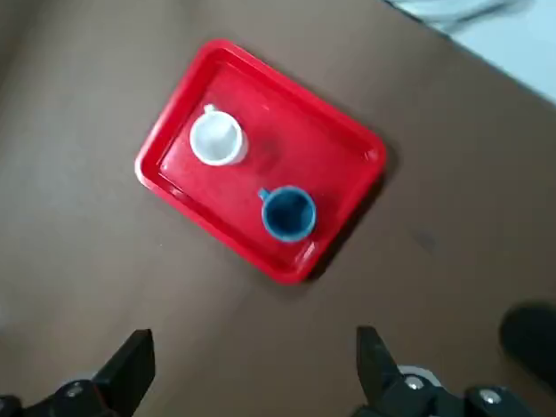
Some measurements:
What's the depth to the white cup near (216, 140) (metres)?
0.508 m.

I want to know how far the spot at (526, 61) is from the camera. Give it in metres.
0.492 m.

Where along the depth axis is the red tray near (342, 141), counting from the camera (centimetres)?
53.5 cm.

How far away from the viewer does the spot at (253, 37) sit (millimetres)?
549 mm.

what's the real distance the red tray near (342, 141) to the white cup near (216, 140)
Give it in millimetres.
193 mm.

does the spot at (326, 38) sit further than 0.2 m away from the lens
Yes.

